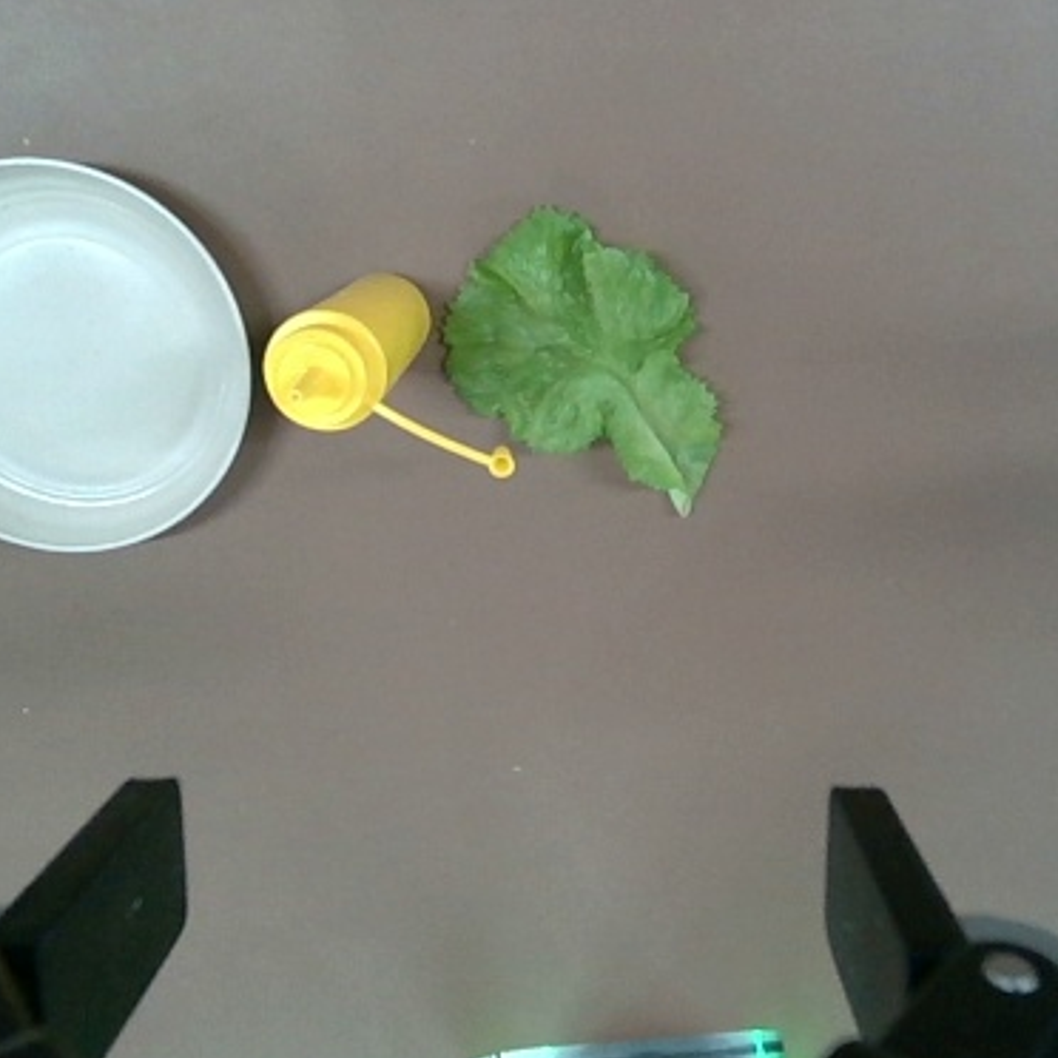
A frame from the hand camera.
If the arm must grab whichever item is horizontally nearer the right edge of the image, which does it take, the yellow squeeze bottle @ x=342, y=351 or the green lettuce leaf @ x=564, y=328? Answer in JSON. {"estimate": "the green lettuce leaf"}
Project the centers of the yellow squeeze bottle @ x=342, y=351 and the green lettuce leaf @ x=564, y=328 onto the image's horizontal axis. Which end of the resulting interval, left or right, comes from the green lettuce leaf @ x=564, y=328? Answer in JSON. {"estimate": "right"}
